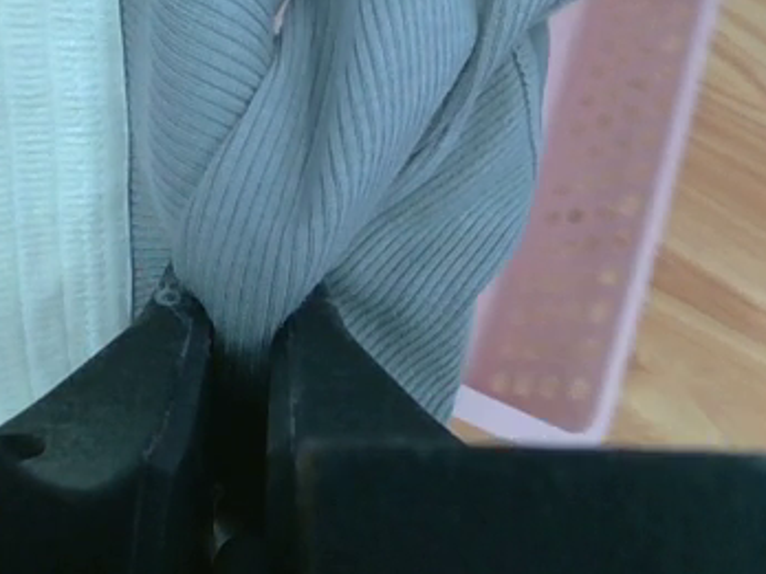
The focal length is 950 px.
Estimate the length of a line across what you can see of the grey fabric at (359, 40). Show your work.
Real span ≈ 5.4 cm
Edges: (121, 2), (545, 70)
Span in pixels = √((545 − 121)² + (70 − 2)²) = 429 px
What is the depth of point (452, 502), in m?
0.03
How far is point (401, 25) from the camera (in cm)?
10.9
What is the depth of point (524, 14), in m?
0.11
